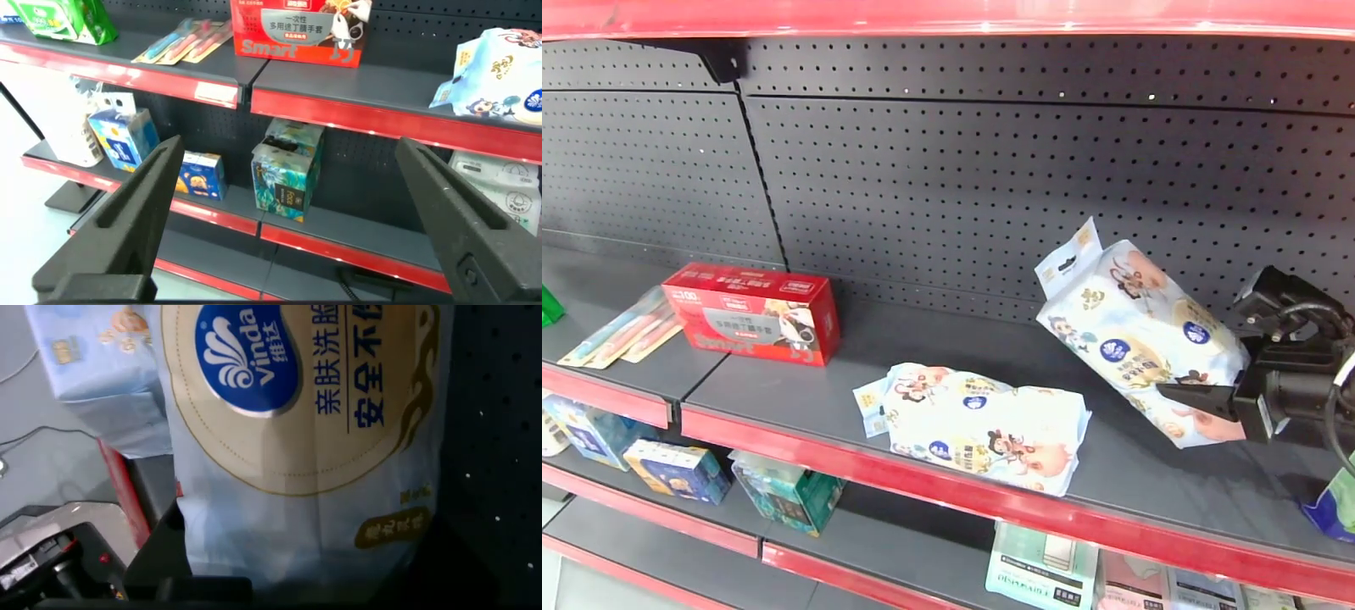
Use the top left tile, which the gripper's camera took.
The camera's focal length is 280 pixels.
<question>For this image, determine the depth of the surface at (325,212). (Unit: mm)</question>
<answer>740 millimeters</answer>
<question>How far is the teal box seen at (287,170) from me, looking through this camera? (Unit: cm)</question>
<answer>59.7 centimeters</answer>
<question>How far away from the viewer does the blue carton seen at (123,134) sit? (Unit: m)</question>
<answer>0.698 meters</answer>
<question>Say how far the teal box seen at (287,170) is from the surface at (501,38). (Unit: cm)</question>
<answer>39.6 centimeters</answer>
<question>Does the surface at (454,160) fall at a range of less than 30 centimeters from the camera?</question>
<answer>no</answer>
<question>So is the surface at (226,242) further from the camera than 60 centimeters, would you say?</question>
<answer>yes</answer>
